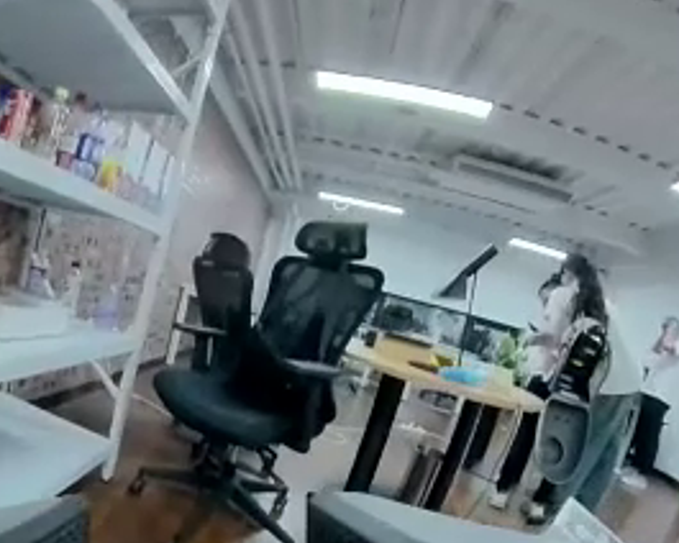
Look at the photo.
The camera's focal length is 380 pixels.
Point (260, 119) and point (390, 341): which is further from the camera?
point (260, 119)
Point (62, 382) and point (260, 119): distance?
3.15m
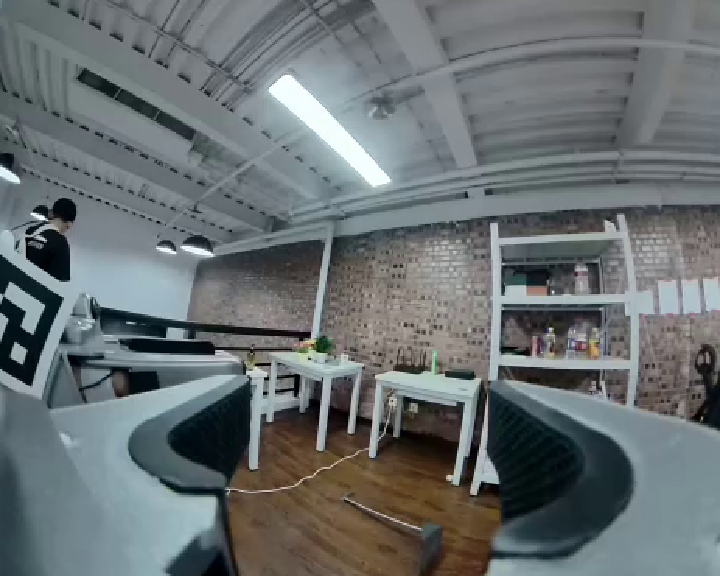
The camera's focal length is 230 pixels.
Point (296, 313) and point (405, 189): which is further from the camera?
point (296, 313)
Point (462, 237) and point (426, 270): distance?
0.52m
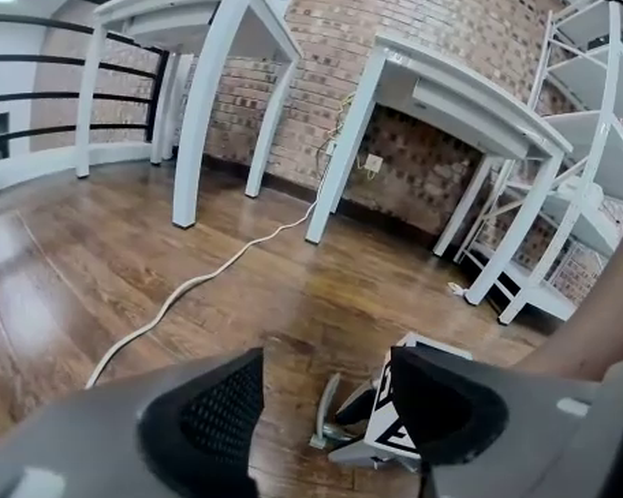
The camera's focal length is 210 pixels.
Point (226, 179) and point (446, 139): which is further from the camera?
point (226, 179)
Point (242, 145) and point (365, 313): distance?
1.26m
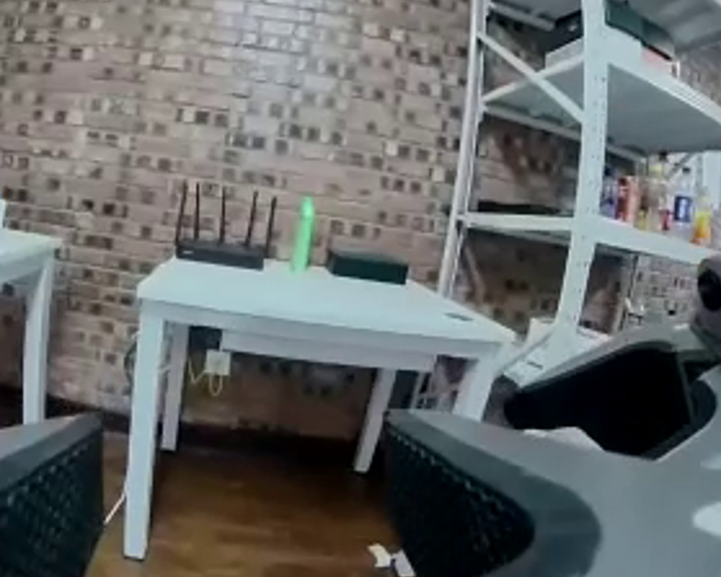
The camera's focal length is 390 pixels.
Point (78, 332) and point (233, 446): which is further from the camera?
point (233, 446)
Point (34, 107) and point (419, 45): distance?
1.43m
